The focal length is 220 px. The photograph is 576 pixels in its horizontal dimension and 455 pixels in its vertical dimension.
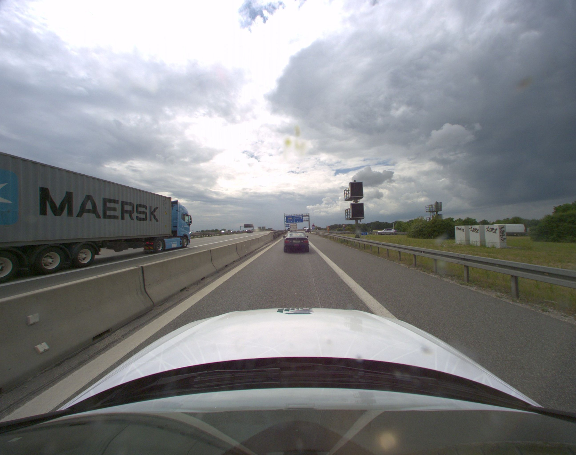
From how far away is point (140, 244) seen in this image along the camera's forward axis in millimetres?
12818

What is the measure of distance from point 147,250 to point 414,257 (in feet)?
50.7

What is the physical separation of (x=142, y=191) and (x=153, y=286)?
11030 millimetres

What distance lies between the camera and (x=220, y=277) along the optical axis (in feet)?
22.7

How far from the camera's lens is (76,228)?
8.89m

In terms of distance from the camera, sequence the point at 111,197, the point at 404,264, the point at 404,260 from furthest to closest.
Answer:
the point at 111,197, the point at 404,260, the point at 404,264

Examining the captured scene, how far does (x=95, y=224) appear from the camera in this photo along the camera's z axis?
384 inches

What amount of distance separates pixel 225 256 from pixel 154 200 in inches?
334

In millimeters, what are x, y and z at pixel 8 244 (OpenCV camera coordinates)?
(-8878, 563, 6750)

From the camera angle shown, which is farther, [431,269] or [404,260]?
[404,260]

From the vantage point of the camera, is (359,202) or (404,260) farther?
(359,202)

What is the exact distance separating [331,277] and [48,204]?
10465 mm

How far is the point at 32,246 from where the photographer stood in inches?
300

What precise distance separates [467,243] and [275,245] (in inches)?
708

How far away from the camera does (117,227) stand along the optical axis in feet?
36.2

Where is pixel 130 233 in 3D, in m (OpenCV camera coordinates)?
(-9.03, 0.41, 12.07)

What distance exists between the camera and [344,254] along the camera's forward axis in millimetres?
12366

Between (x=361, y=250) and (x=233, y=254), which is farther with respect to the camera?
(x=361, y=250)

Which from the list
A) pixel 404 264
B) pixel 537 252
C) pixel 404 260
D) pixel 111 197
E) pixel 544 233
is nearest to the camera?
pixel 404 264

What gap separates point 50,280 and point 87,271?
5.55 ft

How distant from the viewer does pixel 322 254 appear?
12475mm

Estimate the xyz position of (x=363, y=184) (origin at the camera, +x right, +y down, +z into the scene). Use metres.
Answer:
(7.73, -4.46, 23.23)

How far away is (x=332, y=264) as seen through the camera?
9.12 m
